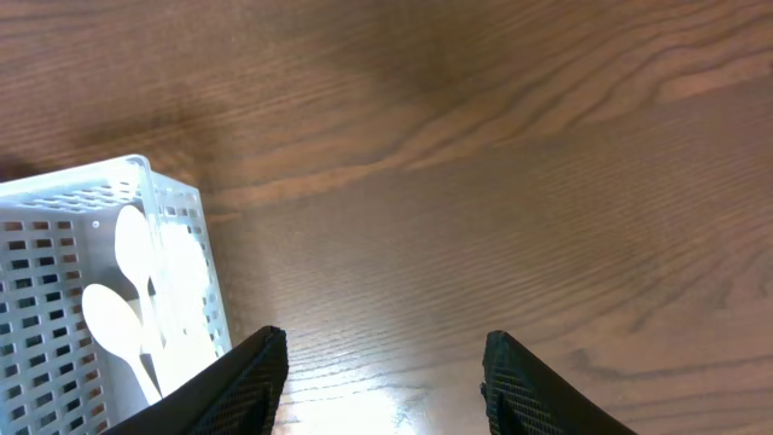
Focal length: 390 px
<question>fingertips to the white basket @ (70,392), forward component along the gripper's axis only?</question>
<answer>Still 13.2 cm.</answer>
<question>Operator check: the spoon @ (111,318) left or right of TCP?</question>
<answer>The answer is left.</answer>
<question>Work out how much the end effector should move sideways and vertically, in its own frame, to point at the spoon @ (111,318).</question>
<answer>Aligning the claw with the spoon @ (111,318) in the gripper's frame takes 21.3 cm to the left and 12.8 cm down.</answer>
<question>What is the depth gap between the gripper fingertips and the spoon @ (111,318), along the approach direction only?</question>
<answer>17.0 cm from the fingertips.</answer>
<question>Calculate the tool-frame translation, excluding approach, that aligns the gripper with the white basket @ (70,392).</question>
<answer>Aligning the claw with the white basket @ (70,392) in the tool frame takes 23.0 cm to the left and 16.5 cm down.</answer>
